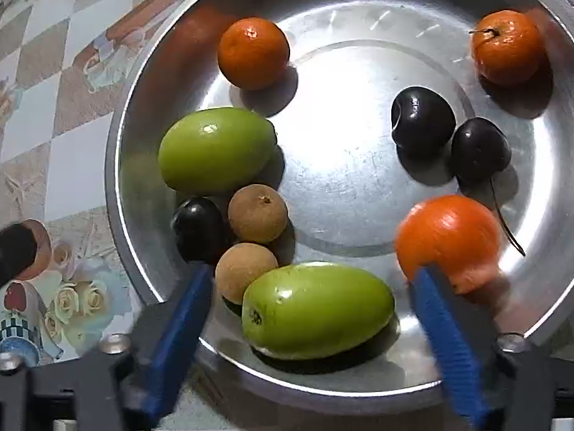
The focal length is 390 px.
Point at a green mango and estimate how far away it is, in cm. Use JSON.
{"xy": [314, 308], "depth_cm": 12.3}
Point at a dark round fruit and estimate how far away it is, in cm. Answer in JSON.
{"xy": [422, 119], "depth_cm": 15.5}
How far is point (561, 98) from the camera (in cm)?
15.4
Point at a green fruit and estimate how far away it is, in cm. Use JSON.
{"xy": [213, 149], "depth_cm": 15.8}
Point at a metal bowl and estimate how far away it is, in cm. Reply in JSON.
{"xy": [377, 14], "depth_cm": 20.4}
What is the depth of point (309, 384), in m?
0.120
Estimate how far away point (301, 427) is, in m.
0.138
